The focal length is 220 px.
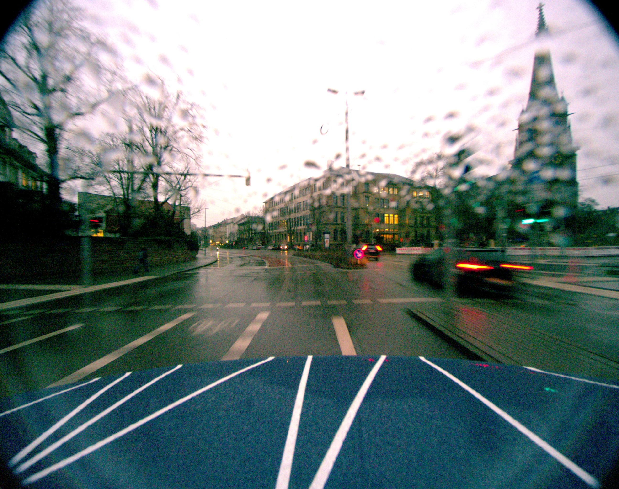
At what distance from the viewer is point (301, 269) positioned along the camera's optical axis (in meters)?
14.8

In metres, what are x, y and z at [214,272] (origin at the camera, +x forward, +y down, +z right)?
(15.27, 1.81, -6.74)

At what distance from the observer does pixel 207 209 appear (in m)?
39.8

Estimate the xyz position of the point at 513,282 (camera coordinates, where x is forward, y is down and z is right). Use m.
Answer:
(5.22, 0.85, 4.86)

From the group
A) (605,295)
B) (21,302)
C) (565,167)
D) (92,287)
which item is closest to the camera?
(605,295)

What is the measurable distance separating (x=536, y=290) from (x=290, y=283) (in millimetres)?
7813

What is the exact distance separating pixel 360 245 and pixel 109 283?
45.2 m

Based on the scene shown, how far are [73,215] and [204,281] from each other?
7406mm

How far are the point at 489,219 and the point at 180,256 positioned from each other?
58.5 metres

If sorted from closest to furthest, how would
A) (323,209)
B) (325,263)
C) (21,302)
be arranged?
(21,302)
(325,263)
(323,209)

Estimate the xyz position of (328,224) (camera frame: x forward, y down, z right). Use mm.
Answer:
(50254, -5196, 4002)

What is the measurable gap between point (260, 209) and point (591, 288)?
234ft

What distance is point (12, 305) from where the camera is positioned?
716cm

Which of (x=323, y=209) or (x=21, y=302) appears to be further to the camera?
(x=323, y=209)

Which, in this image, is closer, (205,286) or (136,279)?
(205,286)

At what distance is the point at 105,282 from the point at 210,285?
652 cm

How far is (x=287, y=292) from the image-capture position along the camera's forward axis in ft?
26.0

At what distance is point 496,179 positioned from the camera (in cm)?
4421

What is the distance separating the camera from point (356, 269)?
13.7 meters

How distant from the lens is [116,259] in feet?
49.4

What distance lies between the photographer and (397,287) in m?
8.11

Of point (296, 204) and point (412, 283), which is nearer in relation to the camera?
point (412, 283)

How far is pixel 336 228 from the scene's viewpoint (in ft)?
185
